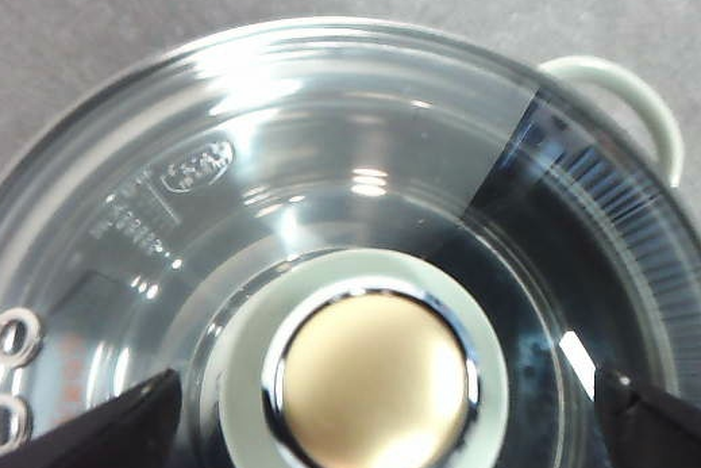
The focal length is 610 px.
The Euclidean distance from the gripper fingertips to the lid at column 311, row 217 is 12.9 cm.
